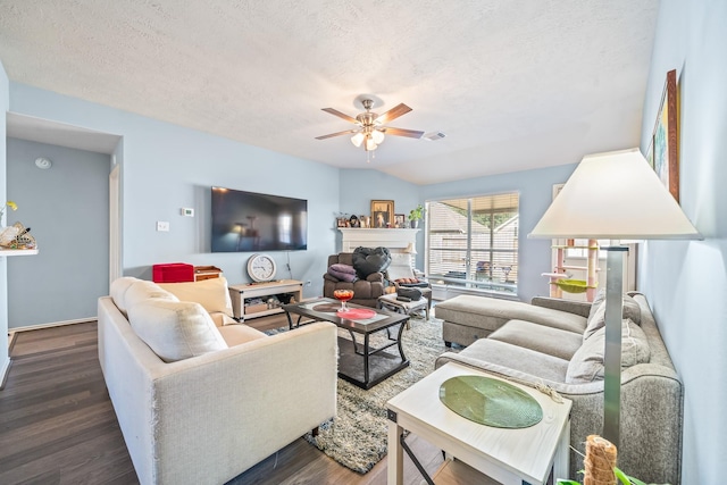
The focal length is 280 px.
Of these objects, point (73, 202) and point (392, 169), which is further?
point (392, 169)

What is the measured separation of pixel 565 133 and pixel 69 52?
503 centimetres

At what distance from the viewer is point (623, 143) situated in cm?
350

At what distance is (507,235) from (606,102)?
2382 mm

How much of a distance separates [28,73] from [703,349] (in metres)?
4.54

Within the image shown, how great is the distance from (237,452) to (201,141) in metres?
3.79

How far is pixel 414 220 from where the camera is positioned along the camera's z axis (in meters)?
5.56

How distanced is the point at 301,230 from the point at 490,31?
374 cm

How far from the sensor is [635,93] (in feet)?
8.93

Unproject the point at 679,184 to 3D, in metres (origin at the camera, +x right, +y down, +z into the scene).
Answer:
(1.22, -0.22, 1.09)

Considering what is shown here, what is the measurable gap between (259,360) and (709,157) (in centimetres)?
169

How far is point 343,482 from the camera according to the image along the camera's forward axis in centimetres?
137

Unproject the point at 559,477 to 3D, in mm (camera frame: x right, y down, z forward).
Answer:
(701, 841, 1012)

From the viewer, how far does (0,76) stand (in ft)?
7.47

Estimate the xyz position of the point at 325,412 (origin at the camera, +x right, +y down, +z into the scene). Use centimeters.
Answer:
(-22, 98, 162)

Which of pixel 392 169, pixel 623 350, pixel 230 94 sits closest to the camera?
pixel 623 350

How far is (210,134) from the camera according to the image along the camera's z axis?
386cm

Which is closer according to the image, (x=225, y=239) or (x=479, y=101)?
(x=479, y=101)

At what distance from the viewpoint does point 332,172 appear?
5496mm

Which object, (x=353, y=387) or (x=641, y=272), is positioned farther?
(x=641, y=272)

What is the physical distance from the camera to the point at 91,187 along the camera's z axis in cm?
389

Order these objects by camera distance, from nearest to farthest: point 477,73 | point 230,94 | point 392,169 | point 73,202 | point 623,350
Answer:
point 623,350 < point 477,73 < point 230,94 < point 73,202 < point 392,169

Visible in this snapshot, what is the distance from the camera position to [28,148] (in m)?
3.46
